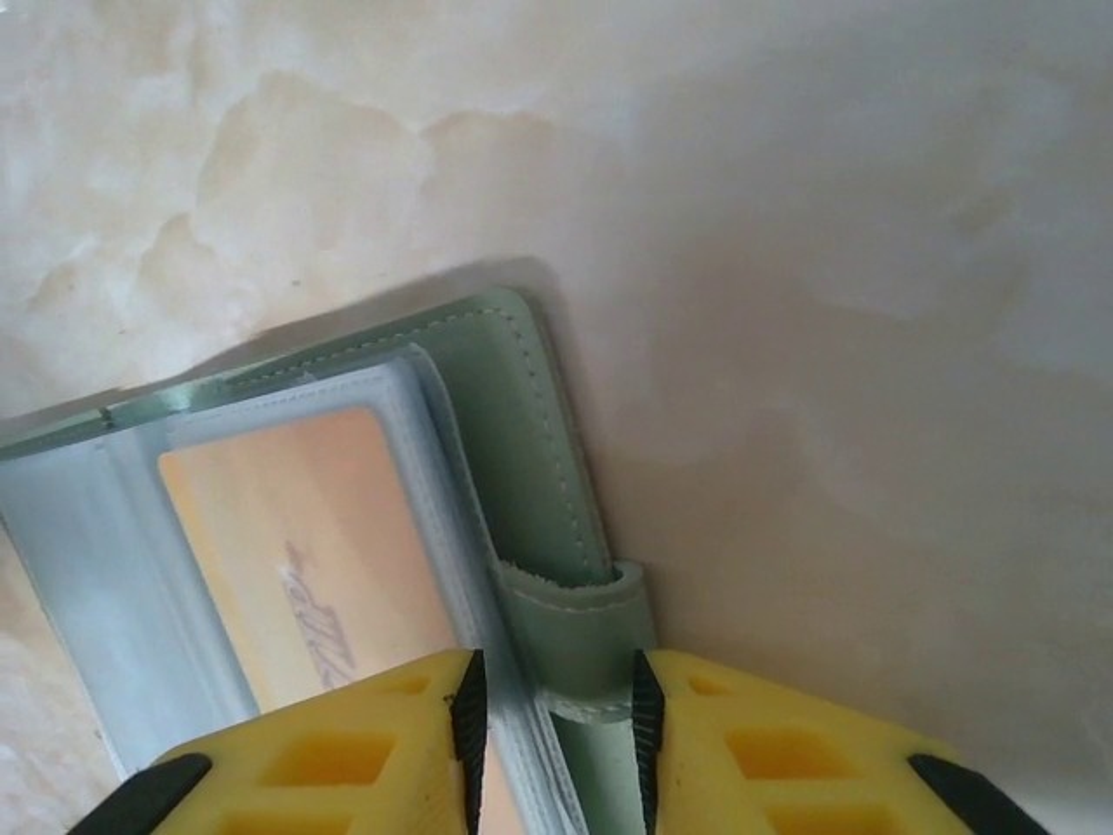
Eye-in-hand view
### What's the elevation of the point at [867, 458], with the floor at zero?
0.0 centimetres

